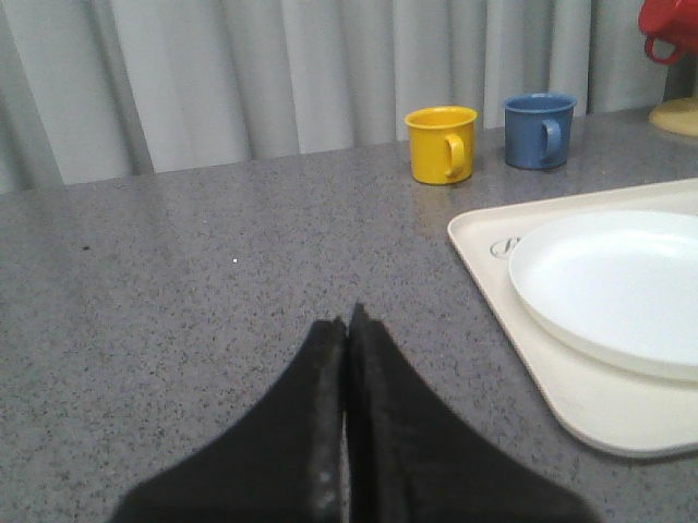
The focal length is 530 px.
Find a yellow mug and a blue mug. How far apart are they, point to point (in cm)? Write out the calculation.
Yellow mug: pixel (442, 145), depth ≈ 54.8 cm
Blue mug: pixel (540, 131), depth ≈ 55.7 cm
Offset in the image plane ≈ 10.4 cm
Depth offset = 55.7 − 54.8 = 0.9 cm
Distance = √(offset in the image plane² + depth offset²) = √(10.4² + 0.9²) = 10.4 cm
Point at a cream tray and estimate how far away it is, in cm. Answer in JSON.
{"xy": [545, 381], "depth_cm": 28.8}
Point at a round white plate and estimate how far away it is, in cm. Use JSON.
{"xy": [611, 278], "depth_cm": 38.1}
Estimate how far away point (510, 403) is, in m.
0.293
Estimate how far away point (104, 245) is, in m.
0.531
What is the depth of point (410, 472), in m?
0.062
